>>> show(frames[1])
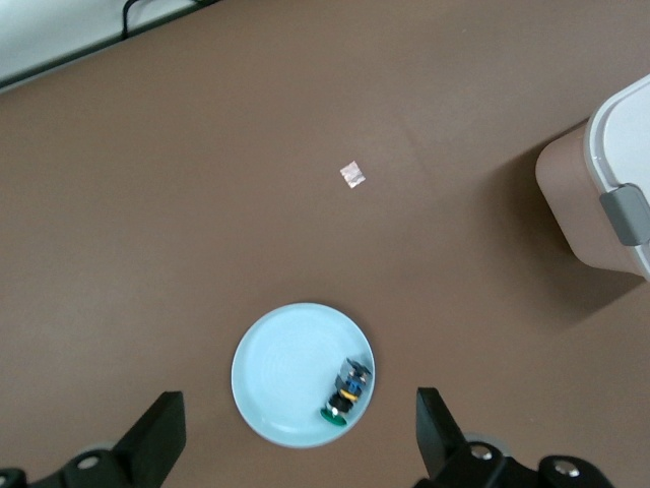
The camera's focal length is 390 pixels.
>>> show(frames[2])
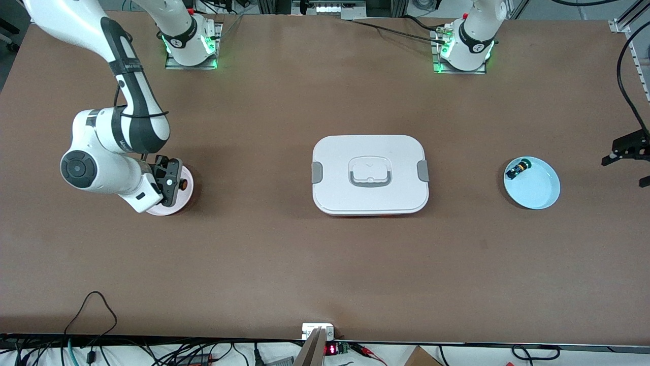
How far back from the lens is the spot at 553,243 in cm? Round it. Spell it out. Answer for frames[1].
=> Fifty-seven centimetres.
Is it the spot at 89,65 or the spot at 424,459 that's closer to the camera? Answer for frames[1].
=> The spot at 424,459.
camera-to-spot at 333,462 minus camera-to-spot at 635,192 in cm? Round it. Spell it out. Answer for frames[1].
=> Twelve centimetres.
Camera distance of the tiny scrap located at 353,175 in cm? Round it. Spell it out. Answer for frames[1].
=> Fifty-four centimetres.
